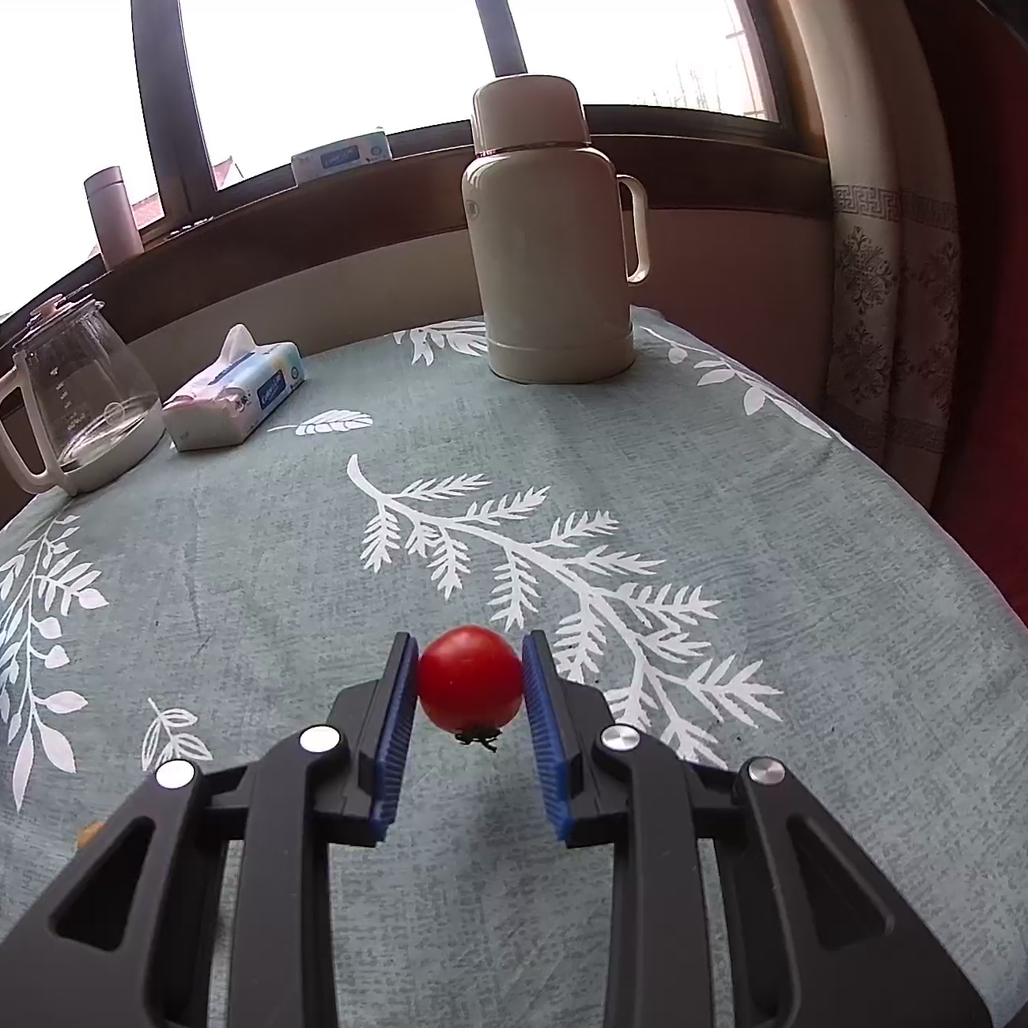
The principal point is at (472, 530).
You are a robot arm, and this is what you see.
1. Suppose the camera sits at the origin with axes x forward, y right, z up. Where, in centimetres, is the handle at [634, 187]?
(31.5, 13.6, 27.7)
